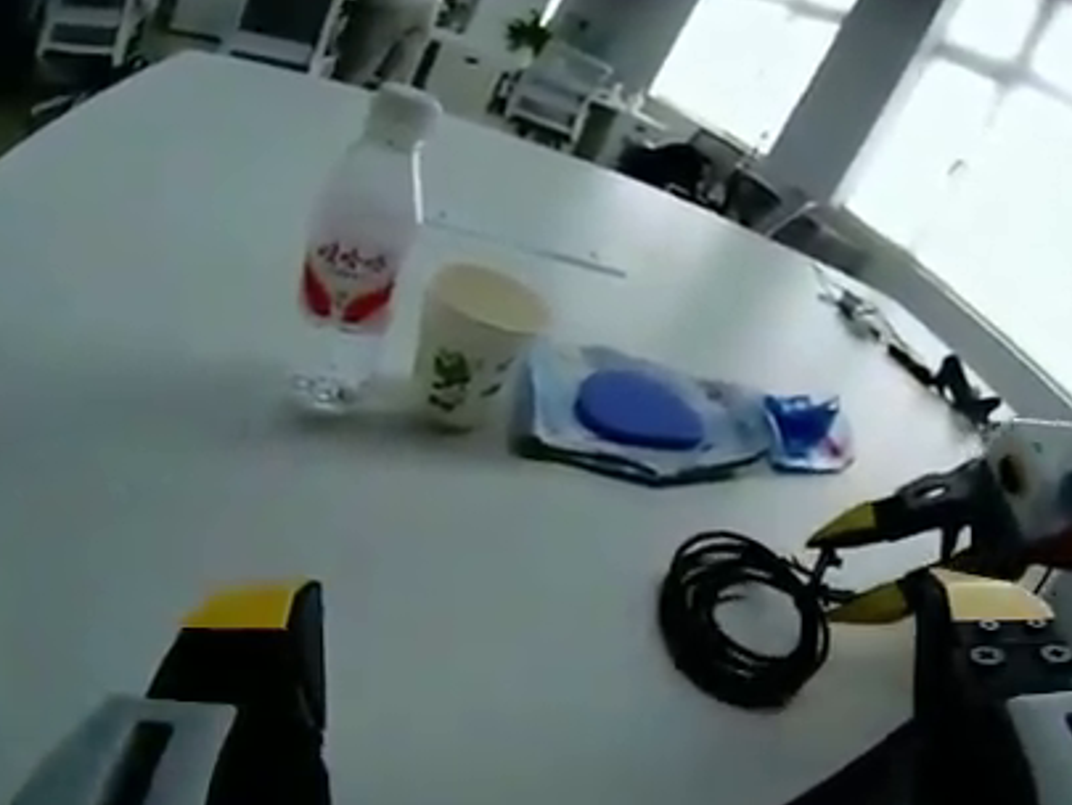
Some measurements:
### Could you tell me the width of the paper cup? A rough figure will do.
6 cm

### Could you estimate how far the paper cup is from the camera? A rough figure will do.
29 cm

